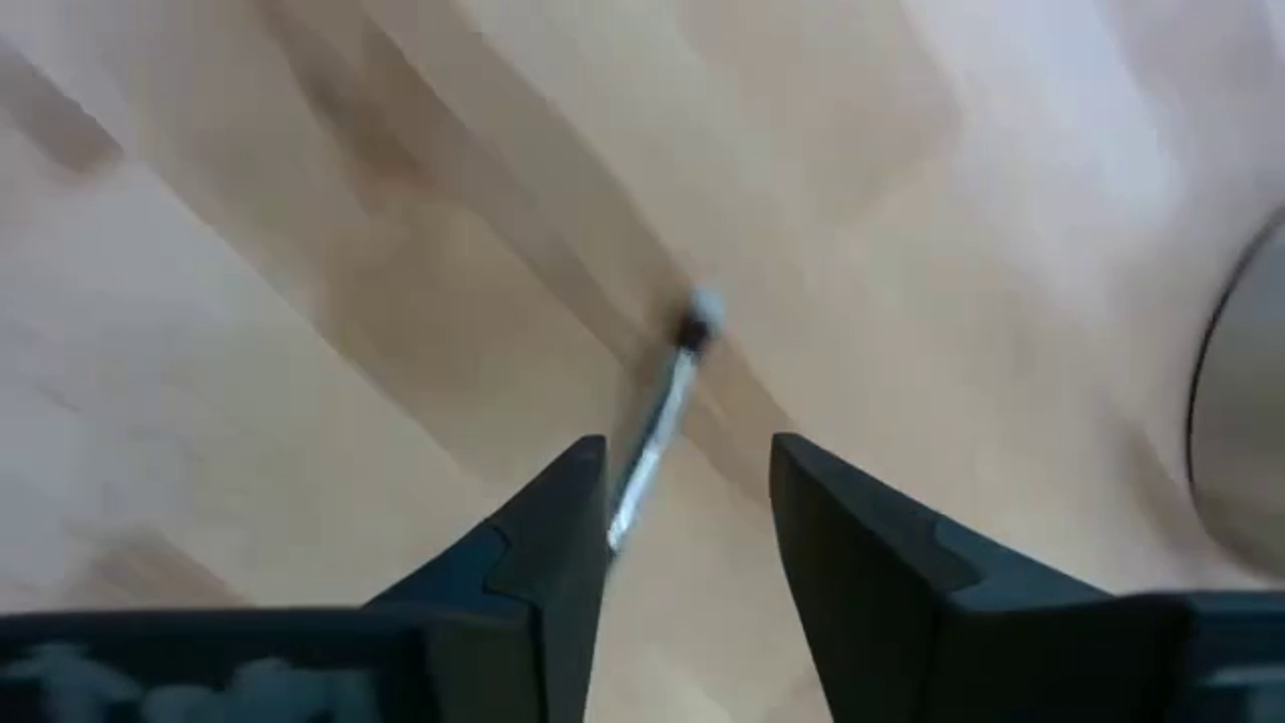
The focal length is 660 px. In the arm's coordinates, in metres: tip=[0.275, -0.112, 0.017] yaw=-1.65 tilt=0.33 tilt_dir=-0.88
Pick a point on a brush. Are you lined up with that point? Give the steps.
Brush: at (659, 410)
Where the gripper would land: (652, 423)
Error right in the image ~ 0.002 m
Error up in the image ~ 0.003 m
Image right, in the arm's axes = (cos(yaw), sin(yaw)) = (cos(-1.65), sin(-1.65)) = (-0.079, -0.997)
Image up, in the arm's axes = (-sin(yaw), cos(yaw)) = (0.997, -0.079)
Move = error right * image right + error up * image up = 0.002 * (-0.079, -0.997) + 0.003 * (0.997, -0.079) = (0.003, -0.002) m
Target = tip + move = (0.275, -0.112) + (0.003, -0.002) = (0.278, -0.114) m
Distance to move = sqrt(0.003**2 + (-0.002)**2) = 0.004 m
Lined up (within 0.02 m)? 0.004 < 0.02, so yes
